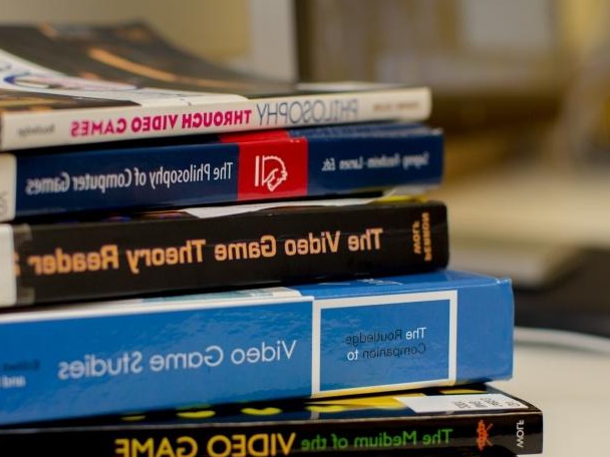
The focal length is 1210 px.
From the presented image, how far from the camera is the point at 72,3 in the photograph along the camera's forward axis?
2.78 ft

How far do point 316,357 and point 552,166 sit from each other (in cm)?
130

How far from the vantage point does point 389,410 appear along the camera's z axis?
479mm

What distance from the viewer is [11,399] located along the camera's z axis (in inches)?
17.2

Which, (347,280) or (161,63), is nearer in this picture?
(347,280)

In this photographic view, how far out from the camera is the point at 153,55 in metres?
0.67

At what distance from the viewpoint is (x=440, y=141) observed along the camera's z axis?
581mm

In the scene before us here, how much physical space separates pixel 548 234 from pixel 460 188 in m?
0.45

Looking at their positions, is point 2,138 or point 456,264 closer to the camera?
point 2,138

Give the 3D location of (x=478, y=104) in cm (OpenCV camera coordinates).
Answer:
(14, -10, 100)

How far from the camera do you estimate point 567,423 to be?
0.62 meters

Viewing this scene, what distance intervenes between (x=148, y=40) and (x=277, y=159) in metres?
0.23

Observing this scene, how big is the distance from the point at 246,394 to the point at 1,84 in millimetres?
171

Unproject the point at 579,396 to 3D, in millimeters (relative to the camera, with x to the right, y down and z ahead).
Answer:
(152, 93, 667)

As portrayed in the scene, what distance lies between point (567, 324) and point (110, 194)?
0.39 m

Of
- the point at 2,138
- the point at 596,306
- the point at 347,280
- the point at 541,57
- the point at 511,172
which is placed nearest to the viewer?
the point at 2,138

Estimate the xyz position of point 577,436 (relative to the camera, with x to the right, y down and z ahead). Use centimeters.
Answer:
(14, 10, 60)

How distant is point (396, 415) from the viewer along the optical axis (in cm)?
47

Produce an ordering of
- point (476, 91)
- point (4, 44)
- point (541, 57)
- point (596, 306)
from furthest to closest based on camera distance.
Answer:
point (541, 57)
point (476, 91)
point (596, 306)
point (4, 44)

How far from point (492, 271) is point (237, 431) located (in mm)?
428

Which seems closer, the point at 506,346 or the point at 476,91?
the point at 506,346

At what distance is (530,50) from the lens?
1153mm

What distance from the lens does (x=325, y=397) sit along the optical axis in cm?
49
